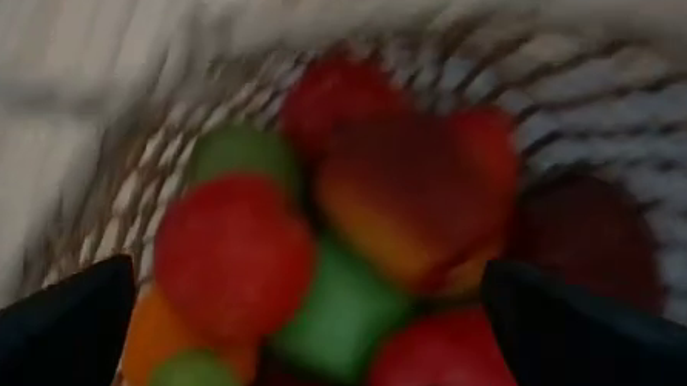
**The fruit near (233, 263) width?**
roughly 6.5 centimeters

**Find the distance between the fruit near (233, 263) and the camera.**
roughly 20.2 centimeters

